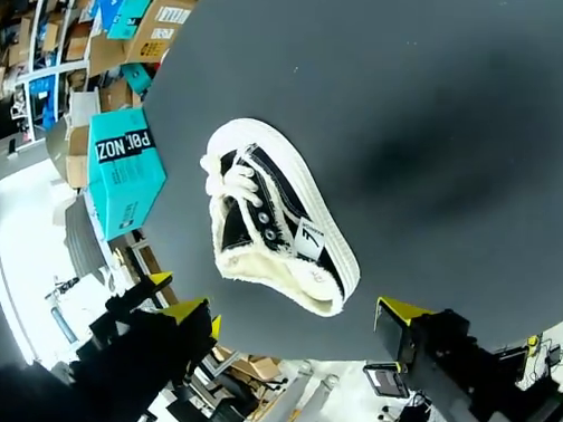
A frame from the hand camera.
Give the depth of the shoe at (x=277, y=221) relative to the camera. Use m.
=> Its depth is about 0.230 metres.
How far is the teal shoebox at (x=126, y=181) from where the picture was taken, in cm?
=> It's 40.9 centimetres away.
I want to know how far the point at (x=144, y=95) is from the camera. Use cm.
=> 136.0 centimetres.
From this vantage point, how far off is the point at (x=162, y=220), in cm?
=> Close to 57.5 centimetres.
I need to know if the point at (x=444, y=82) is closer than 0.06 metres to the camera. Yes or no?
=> No
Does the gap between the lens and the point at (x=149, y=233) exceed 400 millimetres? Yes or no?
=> Yes
